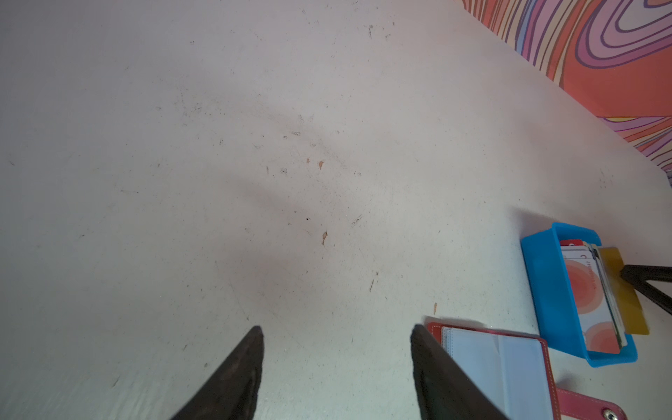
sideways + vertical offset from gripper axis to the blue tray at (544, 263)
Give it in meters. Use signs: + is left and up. [-0.227, -0.079]
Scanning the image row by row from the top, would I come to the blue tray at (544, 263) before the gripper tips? yes
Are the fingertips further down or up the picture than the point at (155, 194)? down
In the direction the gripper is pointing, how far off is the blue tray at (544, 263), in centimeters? 13.9
